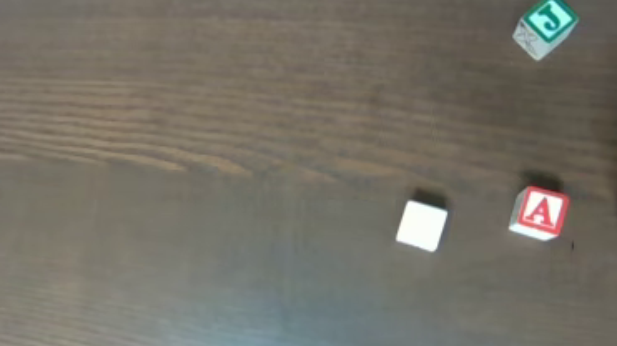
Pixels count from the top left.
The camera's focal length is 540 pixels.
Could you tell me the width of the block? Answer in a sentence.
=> I'd estimate 1.3 inches.
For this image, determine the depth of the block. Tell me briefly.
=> Around 15.2 inches.
